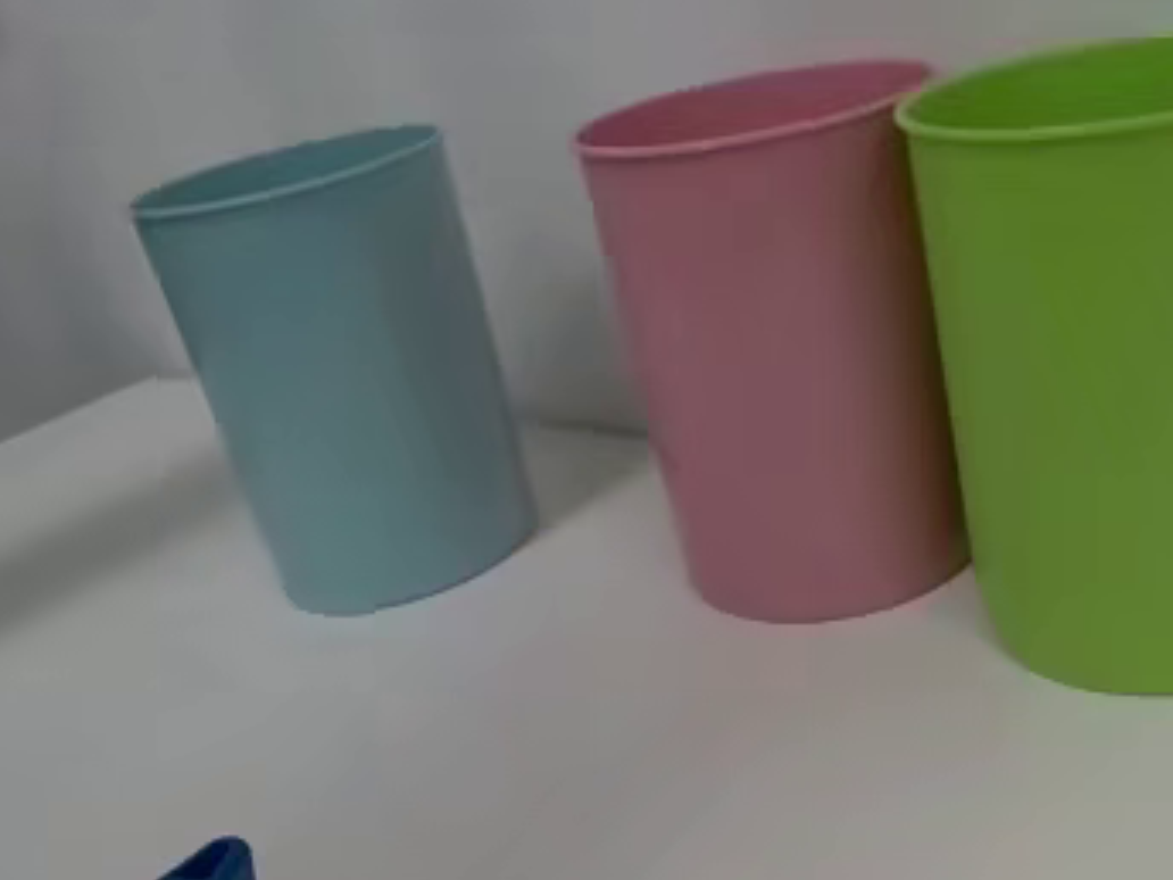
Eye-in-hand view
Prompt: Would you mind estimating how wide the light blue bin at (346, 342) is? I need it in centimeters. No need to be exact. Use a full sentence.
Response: Measured across, the light blue bin at (346, 342) comes to 14 cm.

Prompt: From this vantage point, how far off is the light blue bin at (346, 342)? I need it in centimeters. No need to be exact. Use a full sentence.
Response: Looking through the camera, the light blue bin at (346, 342) is about 62 cm away.

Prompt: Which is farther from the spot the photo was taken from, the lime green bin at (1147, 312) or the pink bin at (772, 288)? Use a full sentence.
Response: Between the lime green bin at (1147, 312) and the pink bin at (772, 288), the greater distance from the camera belongs to the pink bin.

